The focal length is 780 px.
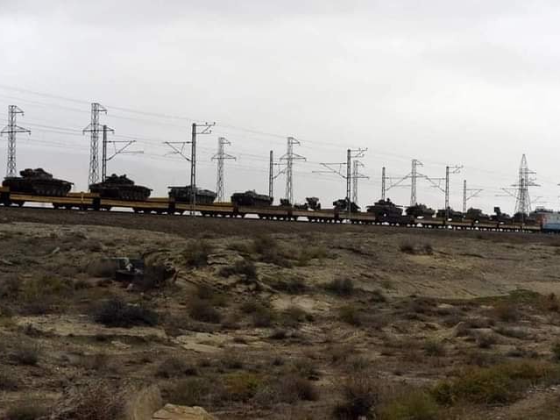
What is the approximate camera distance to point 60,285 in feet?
84.6

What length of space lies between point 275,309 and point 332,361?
8.16 metres

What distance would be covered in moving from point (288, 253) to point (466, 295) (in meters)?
8.72

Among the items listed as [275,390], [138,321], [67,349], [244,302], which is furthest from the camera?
[244,302]

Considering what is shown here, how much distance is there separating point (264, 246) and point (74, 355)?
1805 cm

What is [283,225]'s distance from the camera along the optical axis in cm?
5072

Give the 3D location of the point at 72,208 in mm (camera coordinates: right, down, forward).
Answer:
(-12888, -108, 48779)

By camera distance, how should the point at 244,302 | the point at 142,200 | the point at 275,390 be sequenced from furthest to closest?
the point at 142,200 → the point at 244,302 → the point at 275,390

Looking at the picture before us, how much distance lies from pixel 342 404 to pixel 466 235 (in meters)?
51.8

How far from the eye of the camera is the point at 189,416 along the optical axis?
10.2 meters

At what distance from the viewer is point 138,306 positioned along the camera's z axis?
23311mm

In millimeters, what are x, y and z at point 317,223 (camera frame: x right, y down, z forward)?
(2837, 991, 58904)

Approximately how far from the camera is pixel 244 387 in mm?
14182

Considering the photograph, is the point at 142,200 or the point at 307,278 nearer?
the point at 307,278

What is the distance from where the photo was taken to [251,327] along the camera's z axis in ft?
78.2

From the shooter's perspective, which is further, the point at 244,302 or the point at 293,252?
the point at 293,252

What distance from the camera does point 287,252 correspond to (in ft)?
118

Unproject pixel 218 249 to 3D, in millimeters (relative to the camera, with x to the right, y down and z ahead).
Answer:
(-2504, 1611, 32007)

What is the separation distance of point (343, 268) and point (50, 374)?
2184cm

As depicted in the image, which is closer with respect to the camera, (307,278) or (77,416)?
(77,416)

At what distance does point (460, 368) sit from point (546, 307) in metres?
15.5

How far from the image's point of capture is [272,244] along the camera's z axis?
36.0m

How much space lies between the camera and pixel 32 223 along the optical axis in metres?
35.3
